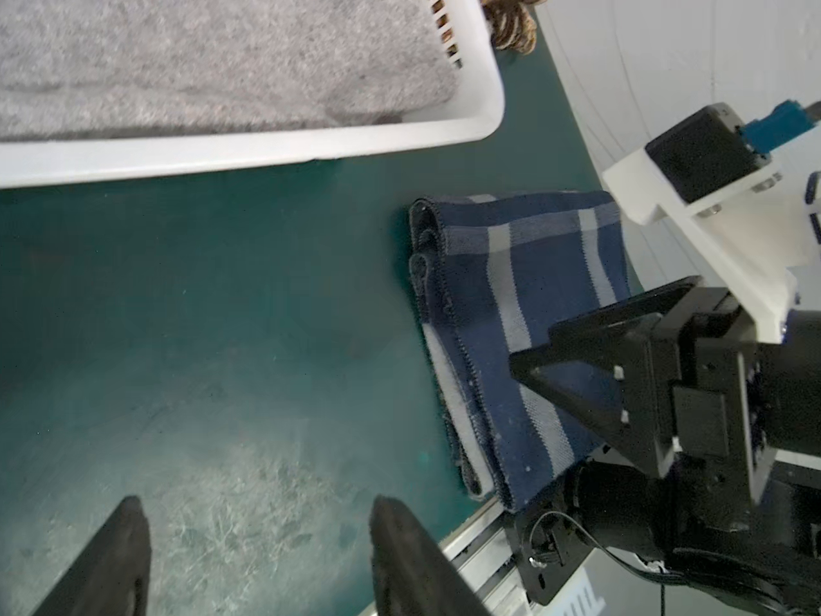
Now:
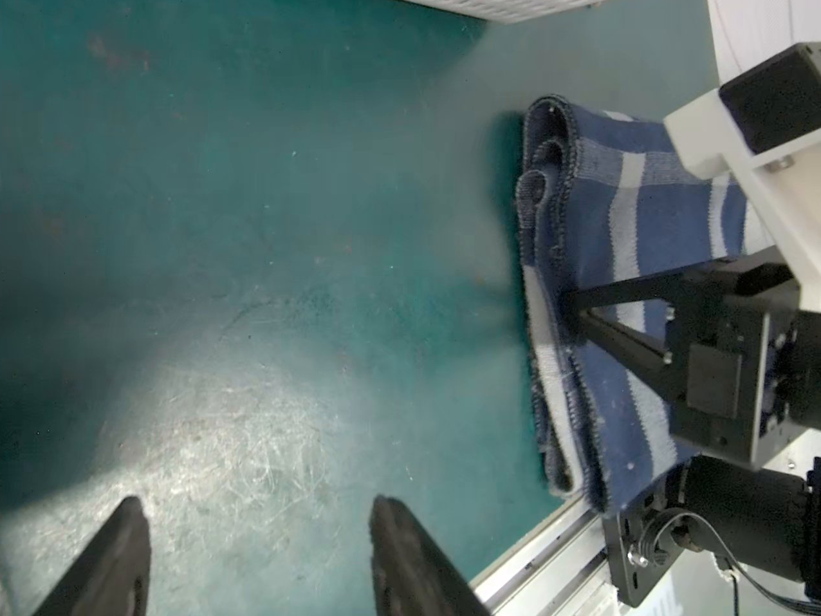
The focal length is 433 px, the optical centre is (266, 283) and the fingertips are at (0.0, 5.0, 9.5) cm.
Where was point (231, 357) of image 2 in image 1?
[147, 450]
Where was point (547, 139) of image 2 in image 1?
[425, 229]
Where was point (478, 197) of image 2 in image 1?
[374, 278]
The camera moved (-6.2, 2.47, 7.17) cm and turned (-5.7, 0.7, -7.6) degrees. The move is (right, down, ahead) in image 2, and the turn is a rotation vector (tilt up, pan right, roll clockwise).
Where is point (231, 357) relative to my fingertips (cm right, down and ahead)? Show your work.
Match in image 1: (147, 450)
Lens distortion: small
With the camera's turn undone = (147, 450) rotated by (5.7, -0.7, 7.6) degrees = (127, 386)
Disparity in x = 127 − 231 = -104 px
Pixels from centre = 127 − 266 = -139 px
Depth = (focal length × move right − pixels from centre × move ahead) / disparity = (433 × (-6.2) − (-139) × 7.17) / (-104) = (-2684.6 − (-996.63)) / (-104) = -1687.97 / (-104) = 16.2 cm
Right of the camera ≈ -1.3 cm
Down from the camera ≈ 2.6 cm
From the fingertips = (right, down, depth) − fingertips = (-1.3, 2.6, 16.2) − (0.0, 5.0, 9.5) = (-1.3, -2.4, 6.7) cm
Would closing now pinch that exact spot? no
